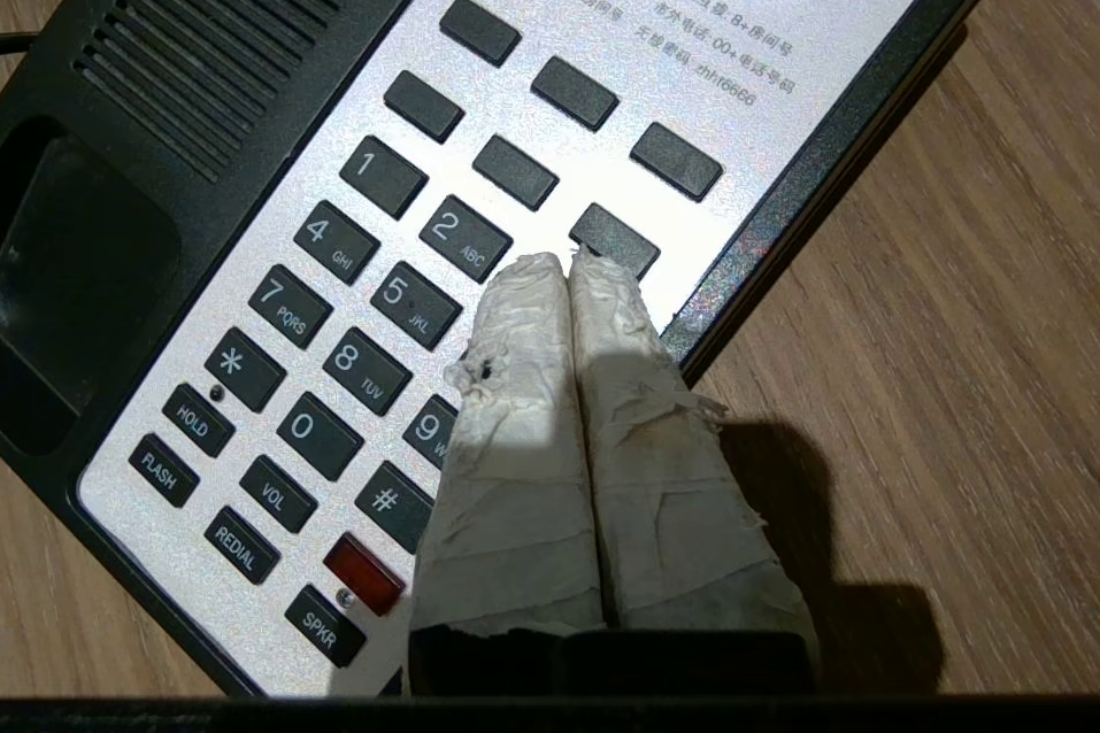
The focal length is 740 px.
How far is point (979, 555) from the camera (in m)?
0.15
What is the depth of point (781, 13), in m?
0.13
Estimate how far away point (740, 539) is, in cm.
7.4
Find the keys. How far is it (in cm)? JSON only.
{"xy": [406, 309], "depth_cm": 13.8}
